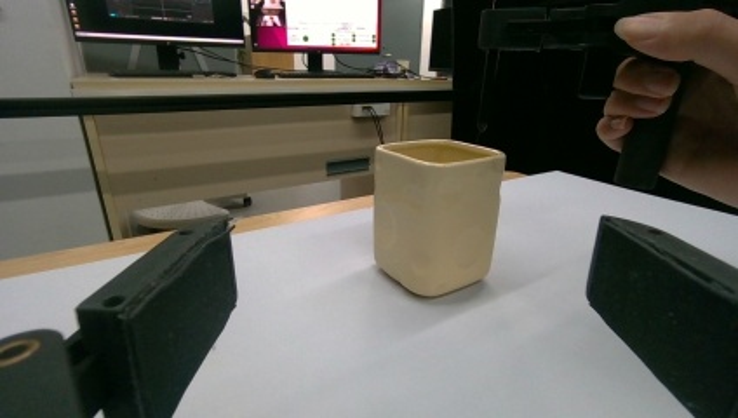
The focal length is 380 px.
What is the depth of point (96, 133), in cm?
114.0
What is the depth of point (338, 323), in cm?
26.9
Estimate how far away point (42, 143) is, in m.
1.072
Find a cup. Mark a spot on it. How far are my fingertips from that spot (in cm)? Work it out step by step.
Where the fingertips would meet: pixel (401, 234), depth ≈ 11.4 cm
Cup: pixel (437, 175), depth ≈ 25.6 cm
Forward = object depth - fingertip depth = 25.6 - 11.4 = 14.2 cm
Right of the fingertips ≈ 3.6 cm
Down from the fingertips ≈ -3.1 cm
Straight-line distance = √(forward² + right² + down²) = √(14.2² + 3.6² + (-3.1)²) = 15.0 cm
